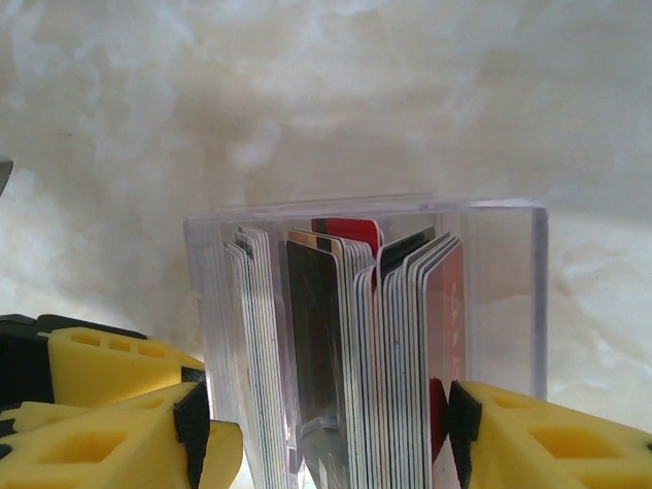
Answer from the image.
1. Estimate depth: the thin plastic credit cards at [345, 339]. In centimetres, please. Answer in JSON.
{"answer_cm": 10.0}
2. Estimate depth: the spot at [610, 402]. In centimetres, please. Answer in JSON.
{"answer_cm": 14.0}
3. Estimate depth: the spot at [505, 73]. In centimetres, please. Answer in JSON.
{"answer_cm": 13.7}
4. Estimate depth: the spot at [305, 309]. In centimetres, please. Answer in JSON.
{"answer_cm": 11.4}
5. Estimate depth: the spot at [0, 249]. In centimetres, please. Answer in JSON.
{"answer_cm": 21.7}
